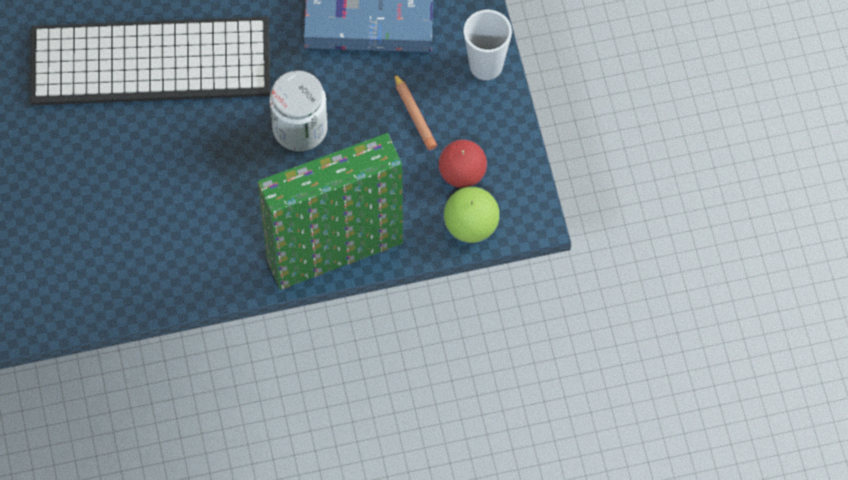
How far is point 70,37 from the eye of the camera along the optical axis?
170.80 inches

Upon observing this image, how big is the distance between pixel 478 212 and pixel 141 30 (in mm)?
603

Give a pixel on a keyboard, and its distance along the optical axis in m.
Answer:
(150,61), 4.325 m

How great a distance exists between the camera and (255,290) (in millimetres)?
4188

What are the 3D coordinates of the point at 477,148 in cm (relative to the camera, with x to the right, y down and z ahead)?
(7.8, -13.4, 422.0)

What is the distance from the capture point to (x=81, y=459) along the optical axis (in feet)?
15.485

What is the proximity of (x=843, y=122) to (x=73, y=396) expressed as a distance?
1.397m

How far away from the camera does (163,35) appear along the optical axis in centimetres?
434.3

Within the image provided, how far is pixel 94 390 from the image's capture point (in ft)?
15.648

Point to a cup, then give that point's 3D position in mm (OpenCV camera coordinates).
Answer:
(487, 43), at (95, -294, 4325)

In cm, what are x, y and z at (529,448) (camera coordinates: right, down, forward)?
(17.3, 34.2, 472.9)

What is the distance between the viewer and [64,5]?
4380 millimetres

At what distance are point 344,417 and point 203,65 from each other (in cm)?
72.9

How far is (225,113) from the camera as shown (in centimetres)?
430.5

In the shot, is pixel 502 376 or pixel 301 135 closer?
pixel 301 135

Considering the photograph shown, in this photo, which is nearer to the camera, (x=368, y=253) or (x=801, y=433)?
(x=368, y=253)

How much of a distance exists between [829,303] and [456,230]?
92.4cm

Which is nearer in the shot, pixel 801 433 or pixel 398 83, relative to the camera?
pixel 398 83

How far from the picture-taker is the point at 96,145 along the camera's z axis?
168.63 inches
